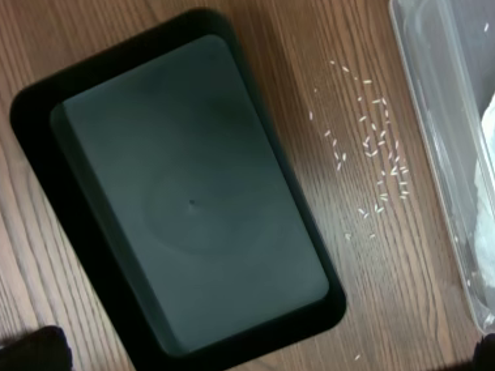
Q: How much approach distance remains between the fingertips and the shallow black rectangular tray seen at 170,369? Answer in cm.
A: The shallow black rectangular tray seen at 170,369 is 20.7 centimeters ahead.
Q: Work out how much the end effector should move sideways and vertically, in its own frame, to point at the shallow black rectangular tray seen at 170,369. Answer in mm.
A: The alignment correction needed for the shallow black rectangular tray seen at 170,369 in the gripper's frame is 94 millimeters to the left and 234 millimeters down.
